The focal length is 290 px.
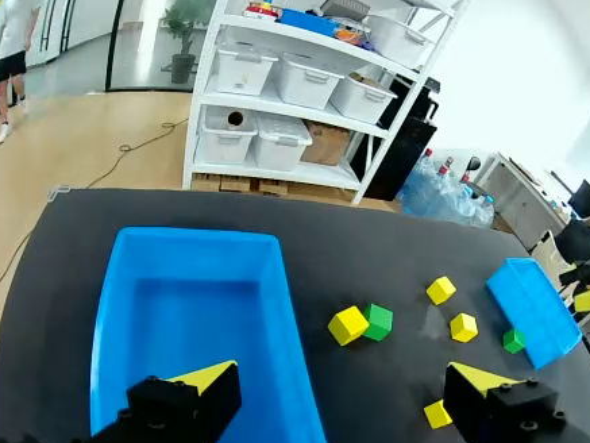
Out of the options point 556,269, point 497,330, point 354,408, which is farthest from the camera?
point 556,269

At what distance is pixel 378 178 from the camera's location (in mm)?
1918

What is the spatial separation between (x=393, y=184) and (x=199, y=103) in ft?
4.648

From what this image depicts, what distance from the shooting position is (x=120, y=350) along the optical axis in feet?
0.679

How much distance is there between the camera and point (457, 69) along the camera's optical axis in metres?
1.799

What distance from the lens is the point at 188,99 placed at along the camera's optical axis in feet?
7.927

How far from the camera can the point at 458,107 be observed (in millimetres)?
2011

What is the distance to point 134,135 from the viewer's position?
1751 millimetres

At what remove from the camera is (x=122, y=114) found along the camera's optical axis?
1.950 m

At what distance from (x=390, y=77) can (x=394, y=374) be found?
1940 mm

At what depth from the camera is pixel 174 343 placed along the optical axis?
0.246m

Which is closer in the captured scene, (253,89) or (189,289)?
(189,289)

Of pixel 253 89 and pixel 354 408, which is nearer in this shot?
pixel 354 408

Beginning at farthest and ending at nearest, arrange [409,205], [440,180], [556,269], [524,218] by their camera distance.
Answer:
[524,218]
[409,205]
[440,180]
[556,269]

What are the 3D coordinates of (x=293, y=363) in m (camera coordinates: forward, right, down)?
(0.207, -0.004, 0.113)

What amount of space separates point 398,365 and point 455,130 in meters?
2.467

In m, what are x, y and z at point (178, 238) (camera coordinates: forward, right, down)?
(0.267, -0.116, 0.013)

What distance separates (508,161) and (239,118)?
8.195 ft

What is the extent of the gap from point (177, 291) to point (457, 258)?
0.510 metres

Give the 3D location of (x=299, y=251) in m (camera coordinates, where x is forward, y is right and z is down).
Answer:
(0.393, 0.005, 0.042)

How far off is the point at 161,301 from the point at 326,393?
0.200 m

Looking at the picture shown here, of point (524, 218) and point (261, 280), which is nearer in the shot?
point (261, 280)

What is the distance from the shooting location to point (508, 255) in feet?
2.044
